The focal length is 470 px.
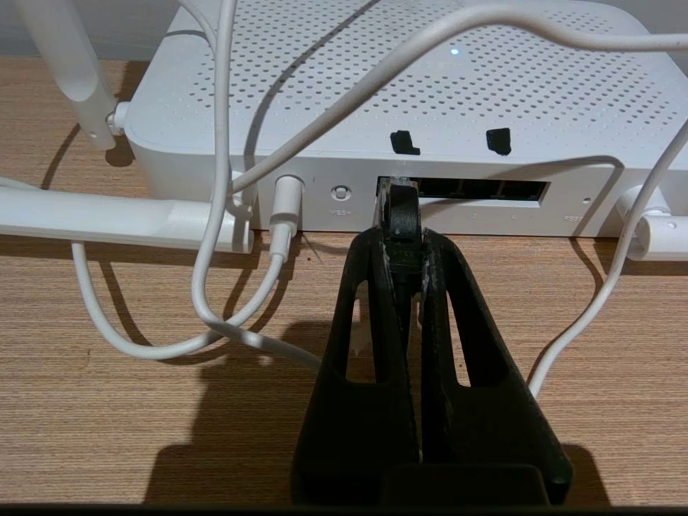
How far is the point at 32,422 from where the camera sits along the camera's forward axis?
135mm

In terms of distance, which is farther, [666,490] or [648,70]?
[648,70]

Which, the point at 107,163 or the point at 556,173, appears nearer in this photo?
the point at 556,173

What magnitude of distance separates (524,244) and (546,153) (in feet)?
0.131

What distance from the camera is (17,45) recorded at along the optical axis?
28.0 cm

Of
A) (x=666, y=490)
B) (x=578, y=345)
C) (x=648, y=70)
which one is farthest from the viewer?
(x=648, y=70)

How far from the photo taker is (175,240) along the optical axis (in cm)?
14.6

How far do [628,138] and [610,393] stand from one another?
88 mm

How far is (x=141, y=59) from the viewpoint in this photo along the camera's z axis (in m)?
0.282

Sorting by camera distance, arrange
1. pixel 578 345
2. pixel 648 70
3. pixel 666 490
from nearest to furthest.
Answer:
pixel 666 490
pixel 578 345
pixel 648 70

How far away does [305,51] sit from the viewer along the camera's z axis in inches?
7.54

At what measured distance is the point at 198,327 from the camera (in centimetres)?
15.6

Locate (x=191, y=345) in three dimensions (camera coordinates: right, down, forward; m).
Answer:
(-0.043, 0.025, 0.134)

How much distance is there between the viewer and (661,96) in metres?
0.177

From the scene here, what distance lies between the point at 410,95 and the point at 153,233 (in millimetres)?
103

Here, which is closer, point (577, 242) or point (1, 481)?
point (1, 481)

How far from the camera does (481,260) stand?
0.581ft

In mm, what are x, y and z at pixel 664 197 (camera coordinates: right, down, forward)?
(116, -22, 163)

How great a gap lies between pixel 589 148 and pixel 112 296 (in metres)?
0.172

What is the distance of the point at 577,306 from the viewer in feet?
0.535

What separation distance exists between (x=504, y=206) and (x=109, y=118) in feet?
0.507

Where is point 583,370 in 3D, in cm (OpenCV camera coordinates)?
(7.8, 3.7, 14.7)

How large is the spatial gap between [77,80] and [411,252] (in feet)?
0.442
